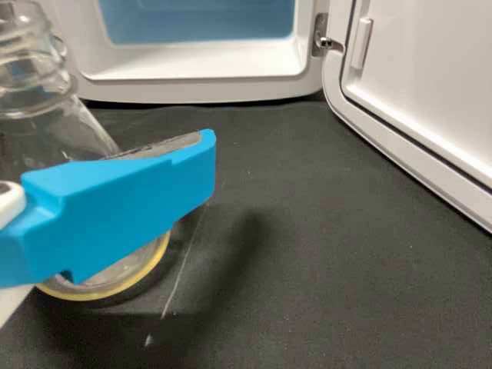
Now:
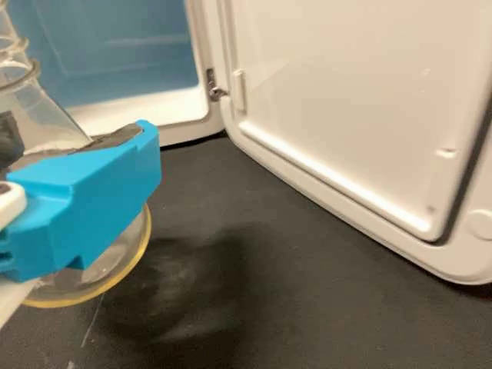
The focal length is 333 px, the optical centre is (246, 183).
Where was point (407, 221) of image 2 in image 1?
out of view
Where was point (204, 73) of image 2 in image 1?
[312, 18]
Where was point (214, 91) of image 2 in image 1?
[323, 42]
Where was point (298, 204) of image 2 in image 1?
[409, 190]
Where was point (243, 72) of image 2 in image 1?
[372, 20]
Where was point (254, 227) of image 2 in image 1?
[354, 208]
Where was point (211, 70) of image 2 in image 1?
[321, 15]
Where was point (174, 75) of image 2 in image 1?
[263, 23]
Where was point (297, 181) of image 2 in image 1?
[416, 164]
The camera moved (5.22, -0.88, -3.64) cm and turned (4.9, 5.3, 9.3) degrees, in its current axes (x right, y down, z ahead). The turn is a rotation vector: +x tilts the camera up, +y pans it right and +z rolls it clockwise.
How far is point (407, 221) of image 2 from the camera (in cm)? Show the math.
Same point in image 1: out of view, so can't triangulate
Estimated depth ≈ 20.9 cm
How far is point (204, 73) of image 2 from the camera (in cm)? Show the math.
Same point in image 1: (312, 18)
Lens distortion: small
With the camera's turn undone = (312, 18) rotated by (-4.9, -5.3, -9.3) degrees = (255, 48)
Parallax in x = 255 − 204 = 51 px
Pixels from centre = 255 − 246 = 9 px
Depth = (focal length × move right − pixels from centre × move ahead) ÷ parallax = (333 × 5.22 − 9 × (-3.64)) ÷ 51 = (1738.26 − (-32.76)) ÷ 51 = 1771.02 ÷ 51 = 34.7 cm
